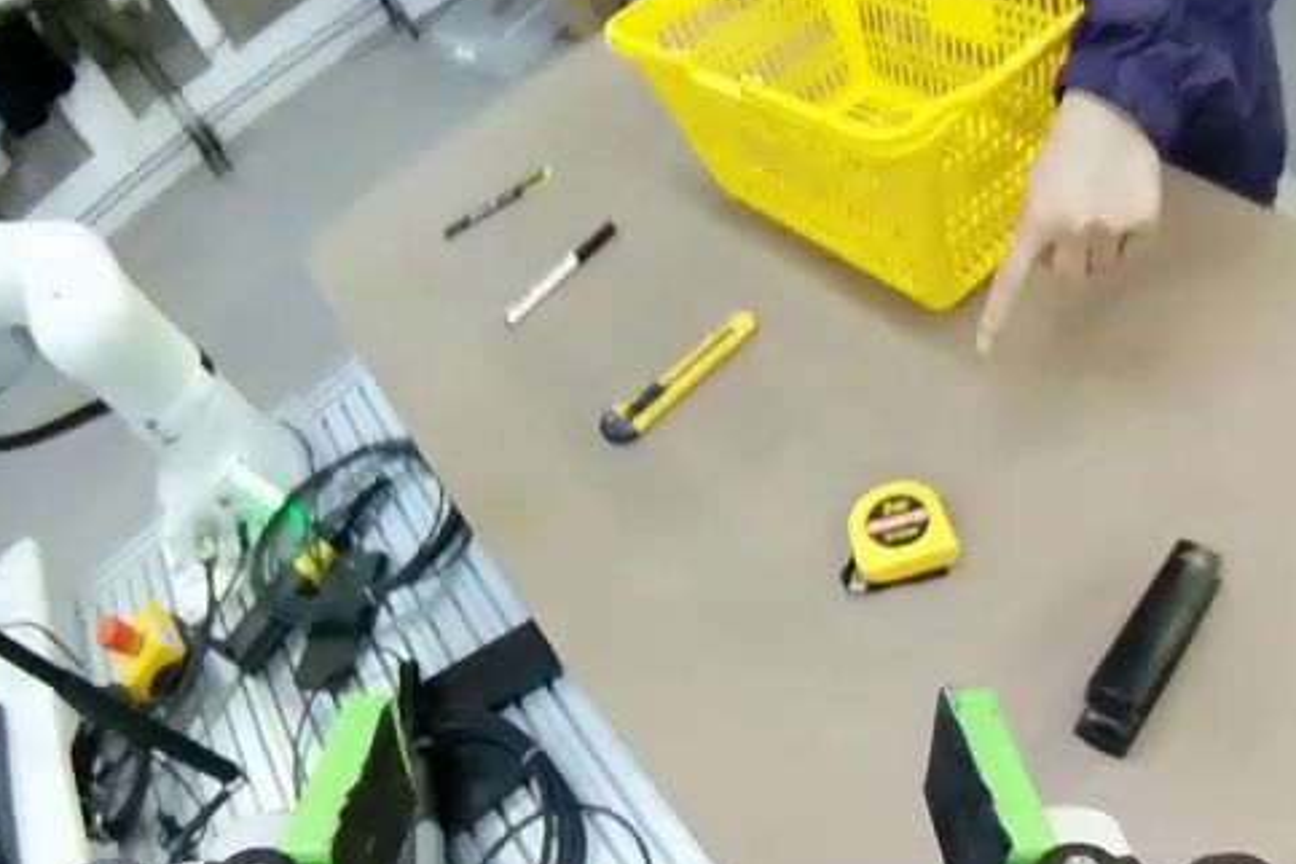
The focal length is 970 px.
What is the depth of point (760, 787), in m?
0.514
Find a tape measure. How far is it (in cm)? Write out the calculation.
Pixel: (897, 532)
Opposite edges: (846, 535), (956, 535)
Apparent size = 956 - 846 = 110 px
Real size ~ 6.6 cm
Distance from the camera = focal length * real size / apparent size = 970 * 6.6 / 110 = 58.2 cm
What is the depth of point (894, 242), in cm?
64.2
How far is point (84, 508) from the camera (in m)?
2.654
